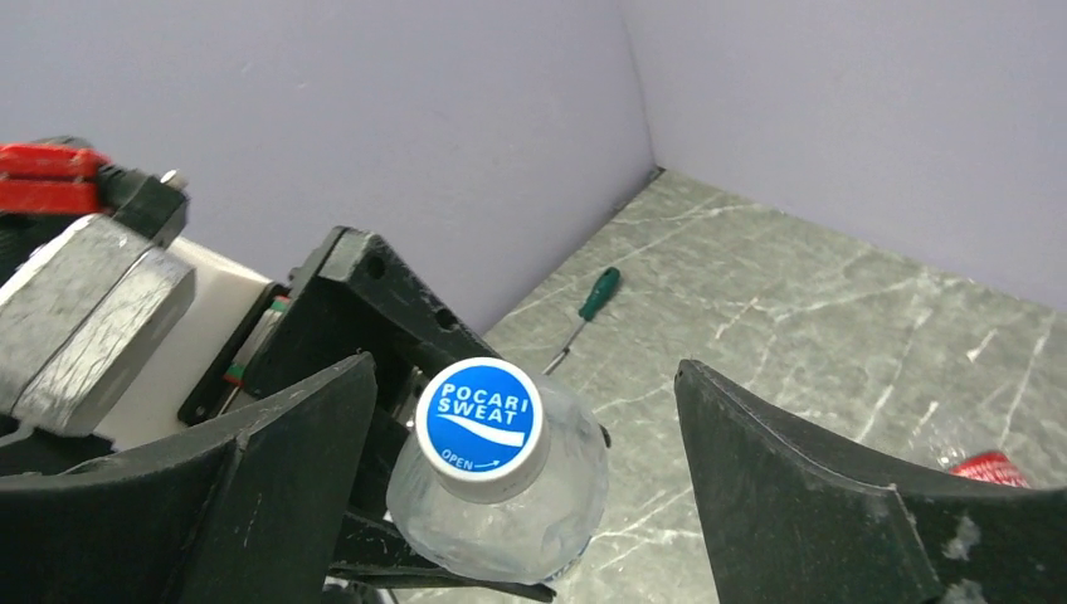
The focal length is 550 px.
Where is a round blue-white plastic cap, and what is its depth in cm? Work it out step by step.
Pixel: (480, 414)
Edge pixels: (452, 365), (516, 494)
Apparent size = sqrt((516 - 452)^2 + (494 - 365)^2) = 144 px
Physical size ≈ 3.3 cm
Distance from the camera = focal length * physical size / apparent size = 550 * 3.3 / 144 = 12.6 cm
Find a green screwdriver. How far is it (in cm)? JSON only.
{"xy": [605, 286], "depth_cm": 77.0}
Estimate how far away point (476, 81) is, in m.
0.677
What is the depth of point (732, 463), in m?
0.102
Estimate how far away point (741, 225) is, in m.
0.781
